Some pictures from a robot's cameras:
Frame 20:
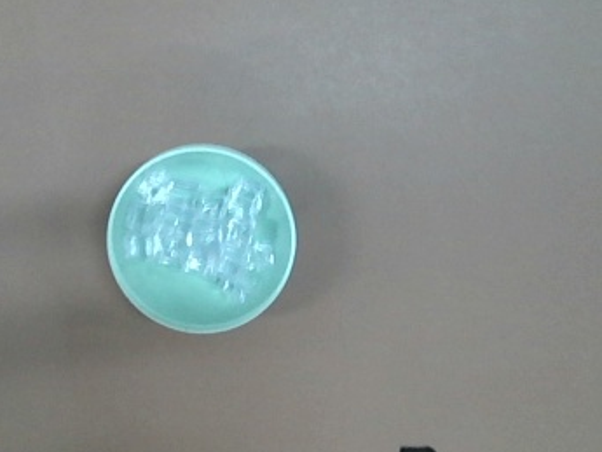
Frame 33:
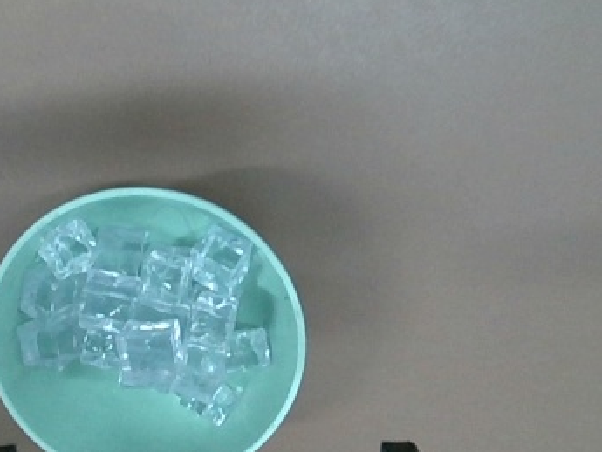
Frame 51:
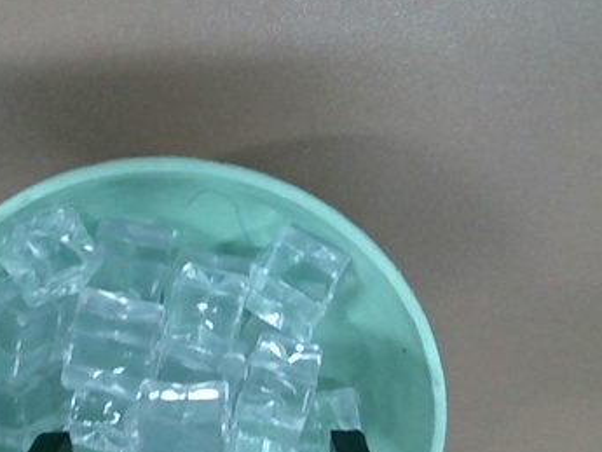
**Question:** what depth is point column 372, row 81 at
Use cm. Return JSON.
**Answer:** {"answer_cm": 19.8}

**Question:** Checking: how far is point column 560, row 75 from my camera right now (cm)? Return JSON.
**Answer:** {"answer_cm": 20.1}

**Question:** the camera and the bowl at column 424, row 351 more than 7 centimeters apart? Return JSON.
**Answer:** {"answer": true}

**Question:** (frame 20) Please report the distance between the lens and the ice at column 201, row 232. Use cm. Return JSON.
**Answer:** {"answer_cm": 50.6}

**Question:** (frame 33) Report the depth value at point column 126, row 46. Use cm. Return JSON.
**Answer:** {"answer_cm": 29.8}

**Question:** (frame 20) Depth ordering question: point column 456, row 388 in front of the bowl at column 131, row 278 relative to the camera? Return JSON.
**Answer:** {"answer": false}

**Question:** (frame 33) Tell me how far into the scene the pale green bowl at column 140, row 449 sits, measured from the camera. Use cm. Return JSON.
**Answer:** {"answer_cm": 30.6}

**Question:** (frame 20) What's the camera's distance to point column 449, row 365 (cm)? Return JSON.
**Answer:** {"answer_cm": 56.2}

